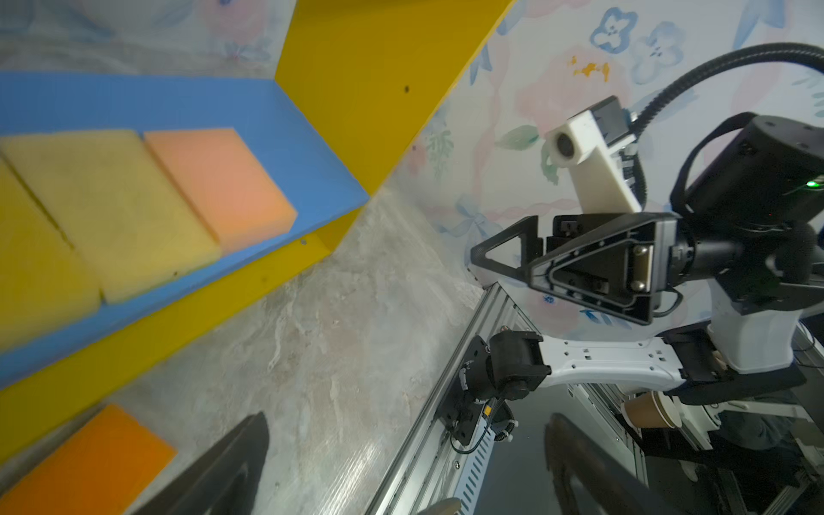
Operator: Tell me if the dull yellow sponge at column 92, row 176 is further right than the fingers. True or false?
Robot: False
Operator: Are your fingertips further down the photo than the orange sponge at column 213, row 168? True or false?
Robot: True.
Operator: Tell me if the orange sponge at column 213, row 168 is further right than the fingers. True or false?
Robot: False
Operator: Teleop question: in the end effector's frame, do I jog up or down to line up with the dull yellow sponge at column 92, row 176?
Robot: Go up.
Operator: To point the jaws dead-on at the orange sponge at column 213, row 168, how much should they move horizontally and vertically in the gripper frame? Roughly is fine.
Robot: Go 16 cm left and 5 cm up.
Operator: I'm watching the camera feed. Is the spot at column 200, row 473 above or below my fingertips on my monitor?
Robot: In the image, the spot at column 200, row 473 is below the fingertips.
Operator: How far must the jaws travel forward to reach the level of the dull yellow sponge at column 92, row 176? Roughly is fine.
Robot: About 14 cm, forward only.
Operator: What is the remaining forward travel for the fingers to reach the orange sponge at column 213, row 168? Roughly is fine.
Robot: 19 cm more.
